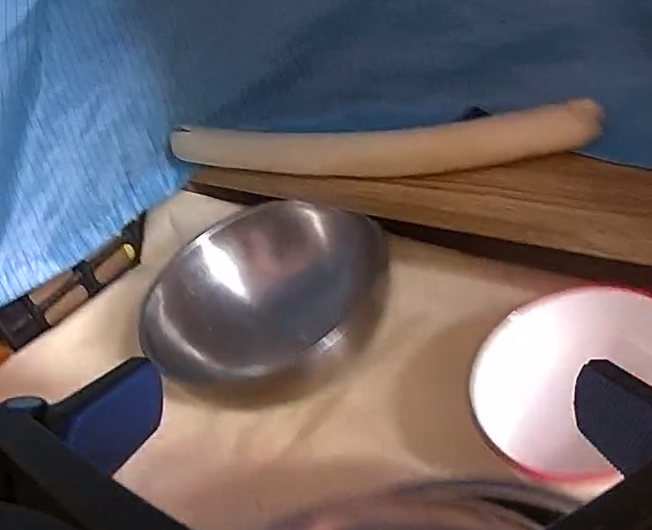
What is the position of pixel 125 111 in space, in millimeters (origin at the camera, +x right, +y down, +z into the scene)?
(-114, -84, 345)

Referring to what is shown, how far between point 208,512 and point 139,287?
0.18 meters

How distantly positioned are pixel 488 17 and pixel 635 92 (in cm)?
7.7

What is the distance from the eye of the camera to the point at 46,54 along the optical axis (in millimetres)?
319

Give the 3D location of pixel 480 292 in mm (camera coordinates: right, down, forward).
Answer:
(72, 13, 296)

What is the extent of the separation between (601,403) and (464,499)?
105mm

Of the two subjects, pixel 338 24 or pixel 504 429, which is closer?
pixel 504 429

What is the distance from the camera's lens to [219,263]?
0.34 meters

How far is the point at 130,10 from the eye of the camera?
0.32 meters

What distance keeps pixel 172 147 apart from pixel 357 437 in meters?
0.20

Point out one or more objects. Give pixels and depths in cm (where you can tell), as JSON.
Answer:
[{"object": "pale roll", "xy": [387, 144], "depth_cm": 28.0}, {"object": "wooden board", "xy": [579, 205], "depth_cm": 23.3}, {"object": "clear glass dish", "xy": [431, 511]}, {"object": "steel bowl", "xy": [265, 292], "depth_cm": 32.8}]

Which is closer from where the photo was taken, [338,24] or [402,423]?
[402,423]

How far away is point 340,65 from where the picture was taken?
0.33 meters

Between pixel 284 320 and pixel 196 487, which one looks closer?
pixel 196 487

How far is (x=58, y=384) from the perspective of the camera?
1.136ft

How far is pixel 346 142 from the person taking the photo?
0.29 m

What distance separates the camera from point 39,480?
2.75 inches

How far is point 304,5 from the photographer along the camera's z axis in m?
0.30
